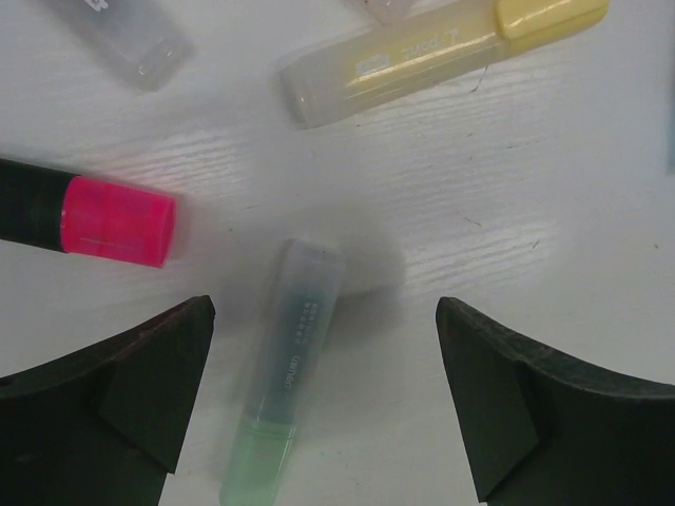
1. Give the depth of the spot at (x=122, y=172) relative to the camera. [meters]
0.147
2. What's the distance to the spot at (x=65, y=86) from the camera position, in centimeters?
13.8
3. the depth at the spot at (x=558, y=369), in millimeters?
81
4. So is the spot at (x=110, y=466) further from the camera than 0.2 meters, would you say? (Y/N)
N
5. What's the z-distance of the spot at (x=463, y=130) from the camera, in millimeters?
161
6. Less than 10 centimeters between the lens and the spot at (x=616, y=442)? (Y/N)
Y
